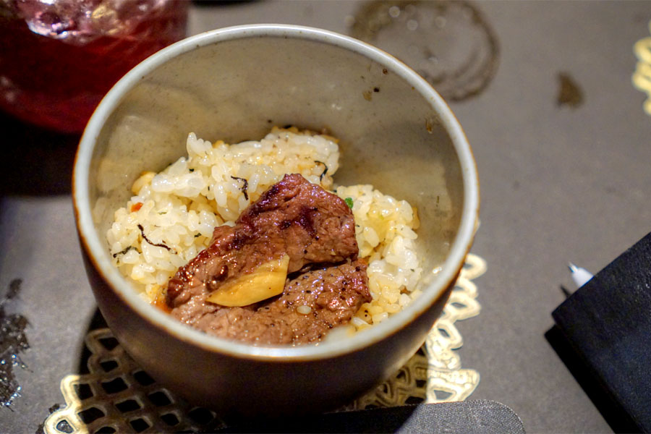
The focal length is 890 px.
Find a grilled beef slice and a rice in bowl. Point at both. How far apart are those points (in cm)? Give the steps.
Grilled beef slice: pixel (262, 242), depth ~ 25.9 cm
Rice in bowl: pixel (239, 184), depth ~ 27.5 cm
Gap in the image plane ~ 2.0 cm
Depth gap = 27.5 - 25.9 = 1.6 cm
Total distance = sqrt(gap in the image plane**2 + depth gap**2) = sqrt(2.0**2 + 1.6**2) = 2.6 cm
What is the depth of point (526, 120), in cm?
35.5
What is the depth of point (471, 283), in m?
0.30
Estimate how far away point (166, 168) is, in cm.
29.0
